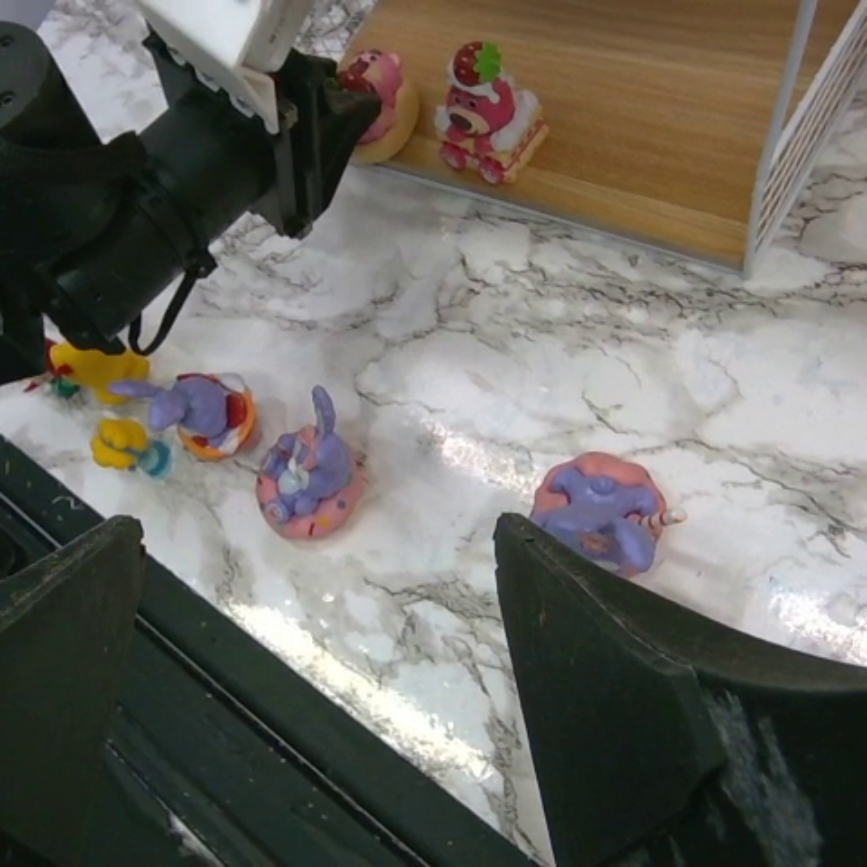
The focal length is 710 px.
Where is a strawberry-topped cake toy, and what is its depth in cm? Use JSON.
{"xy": [490, 121], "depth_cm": 36.3}
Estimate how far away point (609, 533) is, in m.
0.268
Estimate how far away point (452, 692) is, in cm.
33.9
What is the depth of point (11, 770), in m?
0.089
